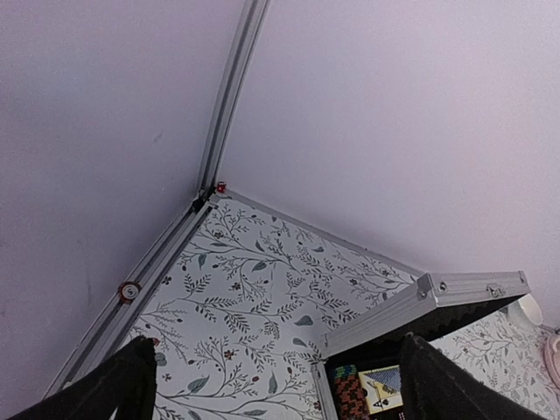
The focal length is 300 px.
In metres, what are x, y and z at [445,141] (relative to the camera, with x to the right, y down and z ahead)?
(0.302, -0.116, 0.468)

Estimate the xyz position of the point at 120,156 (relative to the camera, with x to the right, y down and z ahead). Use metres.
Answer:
(-0.173, -0.055, 0.295)

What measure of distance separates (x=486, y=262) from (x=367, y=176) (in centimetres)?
37.5

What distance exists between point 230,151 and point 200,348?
1.245 feet

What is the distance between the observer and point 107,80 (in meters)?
0.216

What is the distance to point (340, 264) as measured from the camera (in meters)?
0.557

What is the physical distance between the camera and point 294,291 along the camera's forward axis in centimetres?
47.4

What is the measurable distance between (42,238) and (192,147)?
1.064 ft

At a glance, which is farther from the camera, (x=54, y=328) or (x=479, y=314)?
(x=479, y=314)

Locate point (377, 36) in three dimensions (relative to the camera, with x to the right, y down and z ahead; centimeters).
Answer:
(16.1, -27.1, 40.6)

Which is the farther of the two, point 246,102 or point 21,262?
point 246,102

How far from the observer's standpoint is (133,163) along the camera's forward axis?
330mm

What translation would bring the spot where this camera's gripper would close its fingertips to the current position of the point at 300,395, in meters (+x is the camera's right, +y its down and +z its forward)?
(0.031, 0.199, 0.245)

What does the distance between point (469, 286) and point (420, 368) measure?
20.7 centimetres

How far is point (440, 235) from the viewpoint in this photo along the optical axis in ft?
1.884

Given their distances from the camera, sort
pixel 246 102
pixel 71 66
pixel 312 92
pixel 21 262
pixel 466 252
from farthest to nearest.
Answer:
pixel 466 252 → pixel 246 102 → pixel 312 92 → pixel 21 262 → pixel 71 66

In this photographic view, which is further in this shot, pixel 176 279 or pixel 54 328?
pixel 176 279

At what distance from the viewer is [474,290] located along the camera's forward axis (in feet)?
0.761

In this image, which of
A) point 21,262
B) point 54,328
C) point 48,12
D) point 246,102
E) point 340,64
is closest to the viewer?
point 48,12

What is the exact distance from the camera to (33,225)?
19.3 cm

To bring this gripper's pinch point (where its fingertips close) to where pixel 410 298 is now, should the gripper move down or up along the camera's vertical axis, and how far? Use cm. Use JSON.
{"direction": "down", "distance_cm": 3.0}

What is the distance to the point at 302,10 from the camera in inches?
16.18

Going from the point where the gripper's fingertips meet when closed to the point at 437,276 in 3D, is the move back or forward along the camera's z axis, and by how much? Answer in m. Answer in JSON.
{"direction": "forward", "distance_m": 0.130}

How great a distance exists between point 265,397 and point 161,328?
0.162 meters

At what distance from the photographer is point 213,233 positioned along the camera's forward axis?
1.685 feet

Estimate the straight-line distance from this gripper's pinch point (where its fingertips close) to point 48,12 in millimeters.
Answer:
227

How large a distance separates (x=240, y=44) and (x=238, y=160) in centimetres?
23.3
